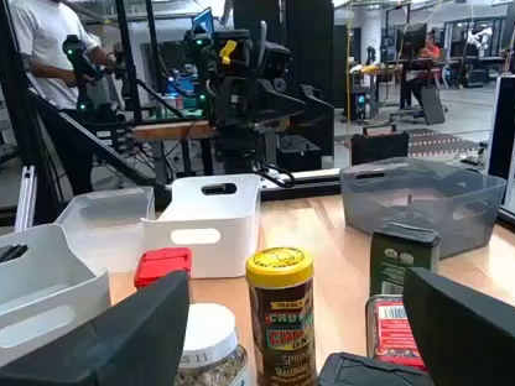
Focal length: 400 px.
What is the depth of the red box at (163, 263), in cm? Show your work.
Real size ≈ 5.1 cm
Edge pixels: (135, 272), (191, 255)
Apparent size = √((191 - 135)² + (272 - 255)²) = 59 px
Distance from the camera = focal length × real size / apparent size = 400 × 5.1 / 59 = 34.6 cm
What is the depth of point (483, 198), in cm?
47.7
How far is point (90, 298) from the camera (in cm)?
34.4
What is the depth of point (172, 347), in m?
0.094
